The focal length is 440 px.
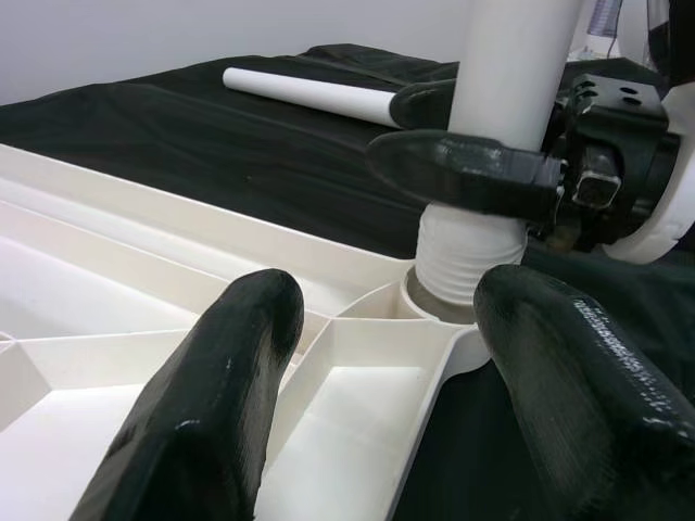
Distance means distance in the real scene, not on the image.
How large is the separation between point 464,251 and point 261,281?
0.11 m

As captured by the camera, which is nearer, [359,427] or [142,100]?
[359,427]

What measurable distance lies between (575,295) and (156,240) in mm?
273

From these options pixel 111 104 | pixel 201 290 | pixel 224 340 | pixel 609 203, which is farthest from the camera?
pixel 111 104

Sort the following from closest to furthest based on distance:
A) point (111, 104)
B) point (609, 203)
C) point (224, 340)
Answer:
1. point (224, 340)
2. point (609, 203)
3. point (111, 104)

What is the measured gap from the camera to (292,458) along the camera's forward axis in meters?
0.17

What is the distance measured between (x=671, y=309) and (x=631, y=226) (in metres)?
0.15

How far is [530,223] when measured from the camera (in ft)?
0.55

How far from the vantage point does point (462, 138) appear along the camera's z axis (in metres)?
0.16

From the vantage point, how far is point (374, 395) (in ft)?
0.62

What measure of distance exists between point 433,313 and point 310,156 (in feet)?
0.87

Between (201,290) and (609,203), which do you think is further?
(201,290)

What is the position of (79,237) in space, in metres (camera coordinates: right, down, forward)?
(-0.165, -0.014, 0.266)

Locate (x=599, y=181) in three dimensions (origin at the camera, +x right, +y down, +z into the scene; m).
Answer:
(0.083, -0.026, 0.146)

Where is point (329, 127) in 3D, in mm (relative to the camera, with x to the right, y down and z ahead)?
(-23, -146, 485)

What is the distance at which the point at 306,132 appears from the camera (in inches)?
18.66

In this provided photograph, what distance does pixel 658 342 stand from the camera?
24.5 centimetres

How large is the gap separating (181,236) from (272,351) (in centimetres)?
23.7

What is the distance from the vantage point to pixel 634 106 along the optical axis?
152mm

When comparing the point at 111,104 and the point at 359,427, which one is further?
the point at 111,104

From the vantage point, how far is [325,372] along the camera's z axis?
7.72 inches

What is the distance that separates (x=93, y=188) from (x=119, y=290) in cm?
10.3

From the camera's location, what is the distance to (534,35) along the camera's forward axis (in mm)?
143
